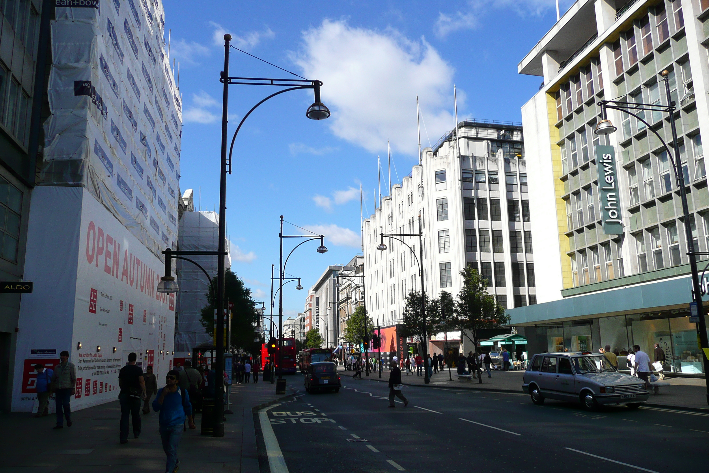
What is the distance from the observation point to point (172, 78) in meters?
39.4

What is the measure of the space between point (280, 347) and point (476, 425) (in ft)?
107

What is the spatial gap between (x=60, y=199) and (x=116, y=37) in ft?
28.6

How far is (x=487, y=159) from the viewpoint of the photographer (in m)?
64.9

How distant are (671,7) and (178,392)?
30.8 meters

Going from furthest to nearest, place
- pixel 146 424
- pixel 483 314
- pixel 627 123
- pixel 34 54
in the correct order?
pixel 483 314
pixel 627 123
pixel 34 54
pixel 146 424

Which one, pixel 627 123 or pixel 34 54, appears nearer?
pixel 34 54

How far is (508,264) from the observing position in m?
62.4

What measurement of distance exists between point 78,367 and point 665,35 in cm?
3105

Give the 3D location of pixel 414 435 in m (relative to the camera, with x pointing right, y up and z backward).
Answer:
(1.41, -4.64, -13.02)

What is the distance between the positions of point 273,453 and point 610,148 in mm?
28124

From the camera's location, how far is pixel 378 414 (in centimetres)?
1784

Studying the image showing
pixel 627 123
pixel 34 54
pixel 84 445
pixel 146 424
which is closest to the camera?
pixel 84 445

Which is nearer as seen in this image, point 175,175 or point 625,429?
point 625,429

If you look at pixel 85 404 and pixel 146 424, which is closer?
pixel 146 424

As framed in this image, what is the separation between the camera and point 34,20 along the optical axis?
1875cm

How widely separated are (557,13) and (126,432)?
130ft

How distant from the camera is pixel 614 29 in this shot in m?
32.1

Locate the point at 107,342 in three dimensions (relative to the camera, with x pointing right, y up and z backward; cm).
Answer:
(-965, -414, -2186)

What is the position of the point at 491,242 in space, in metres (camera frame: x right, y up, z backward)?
(15.39, -0.63, -62.72)

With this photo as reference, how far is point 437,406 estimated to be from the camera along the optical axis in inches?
795

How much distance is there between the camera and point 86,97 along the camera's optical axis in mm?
19484

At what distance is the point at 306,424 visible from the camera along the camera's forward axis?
51.8 feet
